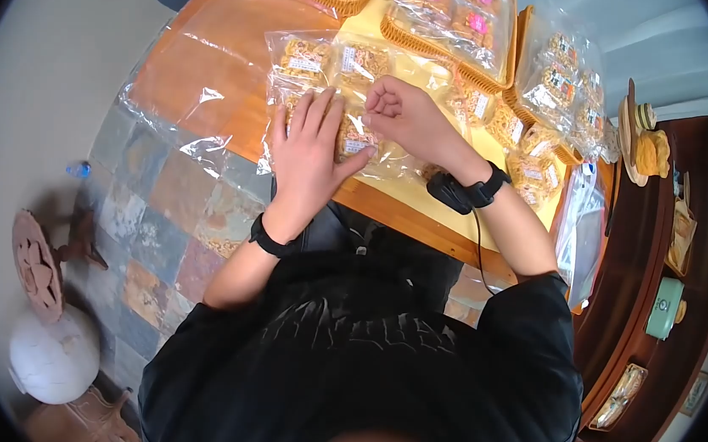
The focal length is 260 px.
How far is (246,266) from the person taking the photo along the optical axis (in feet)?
1.103

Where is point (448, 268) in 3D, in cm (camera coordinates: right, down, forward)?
(22.0, 11.2, 58.1)

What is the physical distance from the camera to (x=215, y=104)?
1.048 ft

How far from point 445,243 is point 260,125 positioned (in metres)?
0.333

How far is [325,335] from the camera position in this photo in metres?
0.279

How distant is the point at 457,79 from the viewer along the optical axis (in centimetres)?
34.9

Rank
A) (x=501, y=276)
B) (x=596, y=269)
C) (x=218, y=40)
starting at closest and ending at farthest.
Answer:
(x=218, y=40) < (x=501, y=276) < (x=596, y=269)

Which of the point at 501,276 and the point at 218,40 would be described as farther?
the point at 501,276

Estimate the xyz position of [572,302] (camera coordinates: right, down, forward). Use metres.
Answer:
(0.554, 0.218, 0.468)

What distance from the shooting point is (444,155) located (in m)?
0.260

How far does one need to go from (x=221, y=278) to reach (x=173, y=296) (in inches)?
38.94

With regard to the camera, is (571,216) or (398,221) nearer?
(398,221)

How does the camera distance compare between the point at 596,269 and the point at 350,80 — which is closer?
the point at 350,80

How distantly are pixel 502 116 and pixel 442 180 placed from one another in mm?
202

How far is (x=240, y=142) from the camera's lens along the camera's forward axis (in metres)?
0.337

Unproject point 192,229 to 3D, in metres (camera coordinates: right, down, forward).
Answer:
(-0.719, 0.047, 1.005)

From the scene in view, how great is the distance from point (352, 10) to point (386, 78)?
0.591 ft

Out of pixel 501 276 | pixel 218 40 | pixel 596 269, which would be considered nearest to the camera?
pixel 218 40

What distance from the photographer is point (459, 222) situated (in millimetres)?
403

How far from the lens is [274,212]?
0.319 metres

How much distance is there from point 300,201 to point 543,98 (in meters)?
0.407

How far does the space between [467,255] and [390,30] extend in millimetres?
389

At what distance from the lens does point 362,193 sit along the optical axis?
37.4 cm
